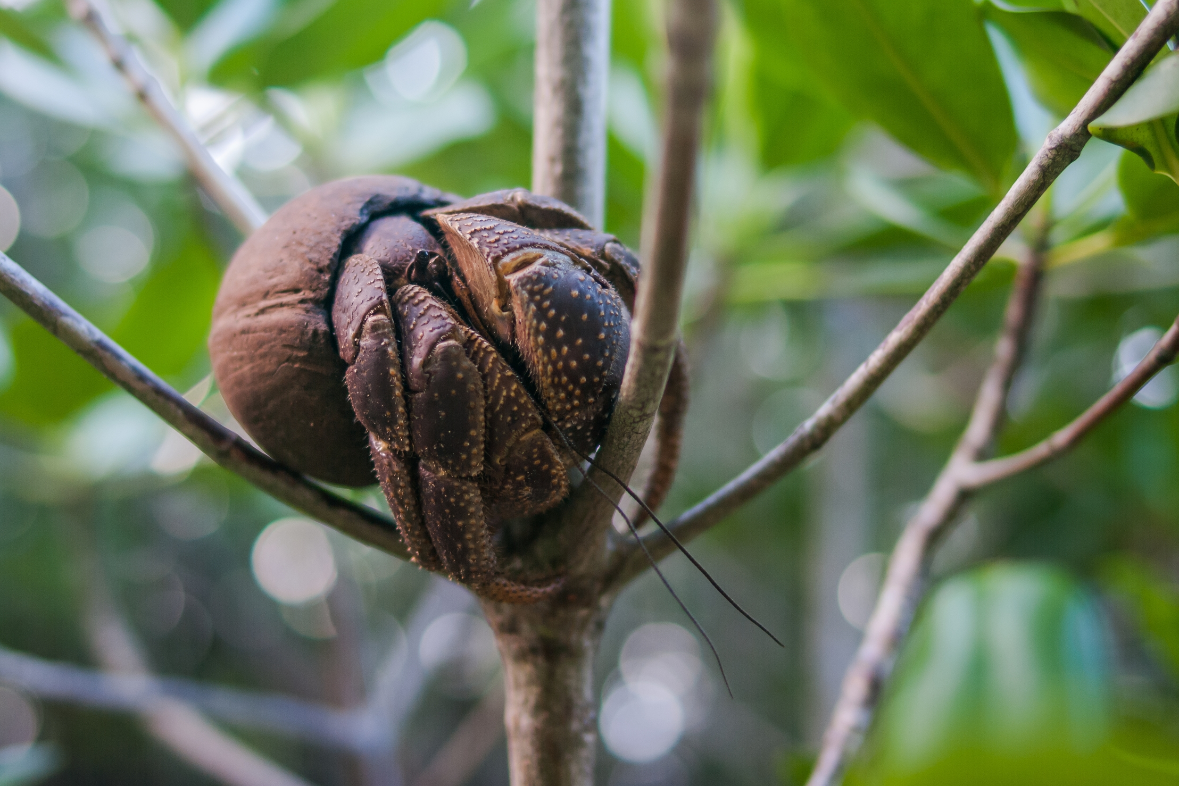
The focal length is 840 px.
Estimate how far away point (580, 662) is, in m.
0.163
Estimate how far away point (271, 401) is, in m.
0.152
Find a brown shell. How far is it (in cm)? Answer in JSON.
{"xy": [298, 326], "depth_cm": 14.8}
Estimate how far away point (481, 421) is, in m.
0.136
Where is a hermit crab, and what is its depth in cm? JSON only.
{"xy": [433, 356], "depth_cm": 13.5}
